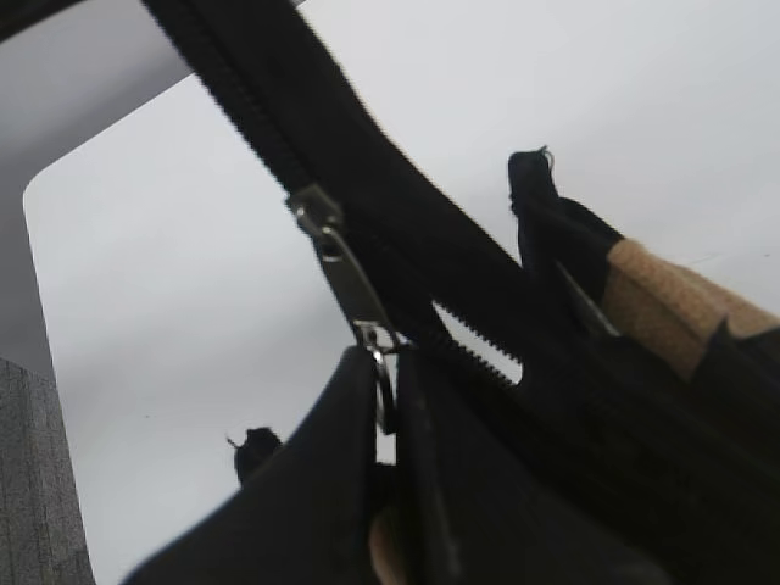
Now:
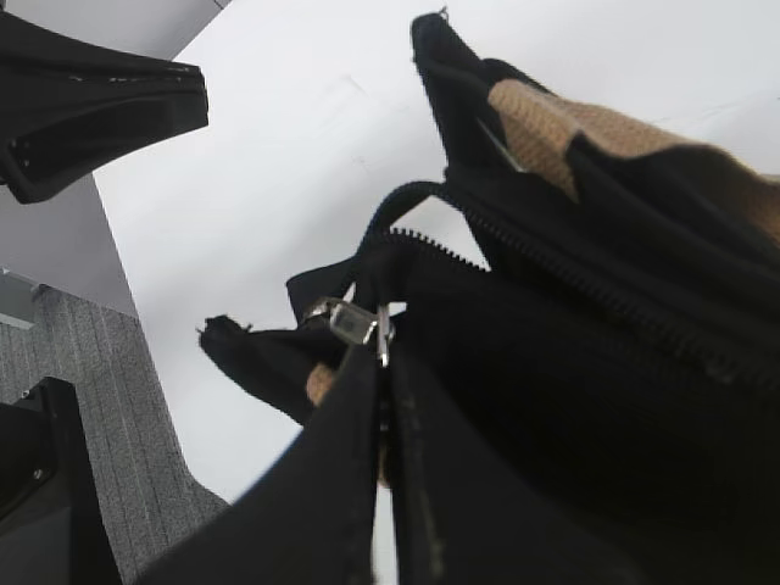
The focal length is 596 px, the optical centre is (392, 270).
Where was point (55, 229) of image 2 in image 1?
out of view
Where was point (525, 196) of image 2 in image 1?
[650, 374]
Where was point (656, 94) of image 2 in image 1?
[653, 229]
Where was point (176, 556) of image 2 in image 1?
on the gripper
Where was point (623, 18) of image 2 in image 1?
[621, 150]
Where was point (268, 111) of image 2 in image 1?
[239, 180]
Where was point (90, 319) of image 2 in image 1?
out of view
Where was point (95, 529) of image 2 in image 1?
out of view
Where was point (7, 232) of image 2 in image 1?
out of view
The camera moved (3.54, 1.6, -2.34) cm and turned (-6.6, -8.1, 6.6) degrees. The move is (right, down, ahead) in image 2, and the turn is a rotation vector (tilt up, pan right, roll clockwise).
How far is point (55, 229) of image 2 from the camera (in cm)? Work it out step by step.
In image 1: out of view, so can't triangulate
Depth by eye ≈ 69.0 cm
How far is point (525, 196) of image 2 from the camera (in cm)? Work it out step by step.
In image 1: (650, 374)
Lens distortion: small
Corrected for the turn = (650, 374) rotated by (6.6, 8.1, -6.6) degrees = (761, 272)
Disparity in x = 761 − 525 = 236 px
Pixels from centre = 761 − 392 = 369 px
Depth = (focal length × move right − pixels from centre × move ahead) ÷ disparity = (596 × 3.54 − 369 × (-2.34)) ÷ 236 = (2109.84 − (-863.46)) ÷ 236 = 2973.3 ÷ 236 = 12.6 cm
